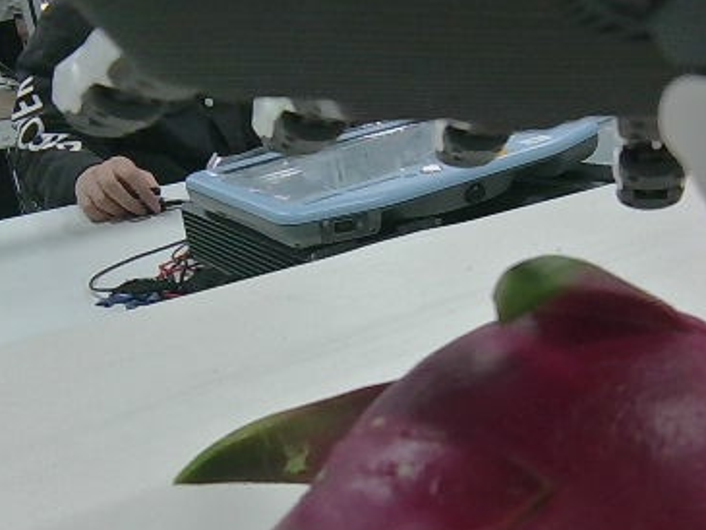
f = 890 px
Along the camera's viewing axis, point (x=248, y=356) is 43.0 cm out.
Relative to the camera, point (x=323, y=180) sits at a depth of 70.4 cm.
The range from the camera to point (x=294, y=467) is 21.0 cm.
Along the viewing axis, point (x=347, y=167) lies beyond point (x=513, y=312) by 57.7 cm.
The image puts point (x=701, y=445) at a depth of 14.6 cm.
From the viewpoint of this photo, point (x=617, y=527) is 13.7 cm away.
